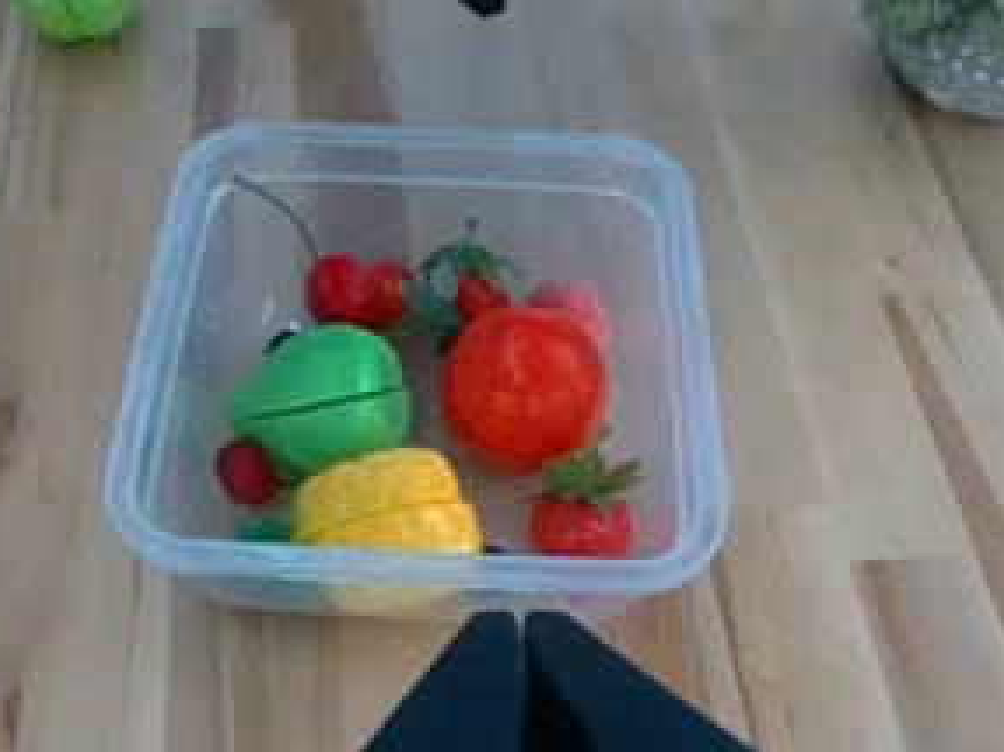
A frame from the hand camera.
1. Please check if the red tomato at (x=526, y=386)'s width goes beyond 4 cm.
Yes.
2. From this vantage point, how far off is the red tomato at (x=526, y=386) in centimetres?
36.1
